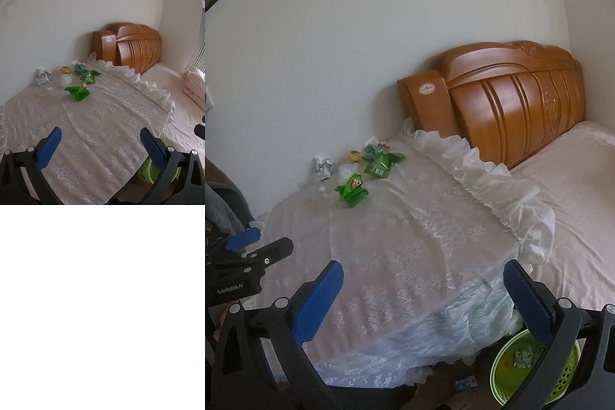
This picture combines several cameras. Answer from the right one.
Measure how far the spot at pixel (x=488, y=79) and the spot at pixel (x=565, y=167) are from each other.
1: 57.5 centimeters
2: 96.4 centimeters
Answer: 1
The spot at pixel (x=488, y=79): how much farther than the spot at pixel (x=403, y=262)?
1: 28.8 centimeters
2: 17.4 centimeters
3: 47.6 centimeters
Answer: 1
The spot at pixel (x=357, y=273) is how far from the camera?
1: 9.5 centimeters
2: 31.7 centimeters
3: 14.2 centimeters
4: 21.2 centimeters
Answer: 2
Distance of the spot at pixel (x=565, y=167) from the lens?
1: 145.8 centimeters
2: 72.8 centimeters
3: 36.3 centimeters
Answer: 2
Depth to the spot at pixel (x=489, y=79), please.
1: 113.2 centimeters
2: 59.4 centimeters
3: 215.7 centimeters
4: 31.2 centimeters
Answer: 2
